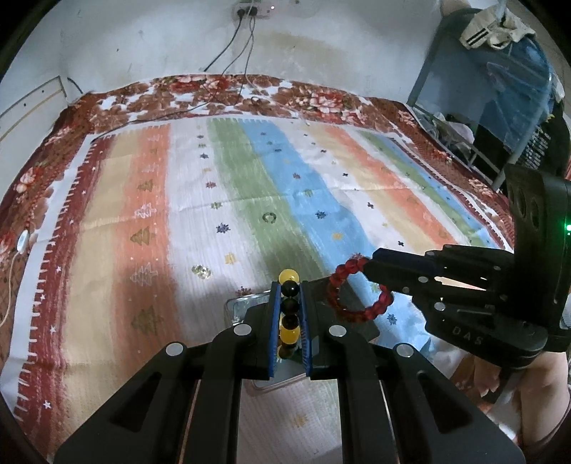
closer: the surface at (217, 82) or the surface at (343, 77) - the surface at (217, 82)
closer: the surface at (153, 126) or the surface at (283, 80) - the surface at (153, 126)
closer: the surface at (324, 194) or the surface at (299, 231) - the surface at (299, 231)
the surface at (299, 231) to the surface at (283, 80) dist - 35.4 inches
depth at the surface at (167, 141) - 18.8 inches
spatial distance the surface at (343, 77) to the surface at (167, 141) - 41.8 inches
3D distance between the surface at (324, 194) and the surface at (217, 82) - 31.8 inches
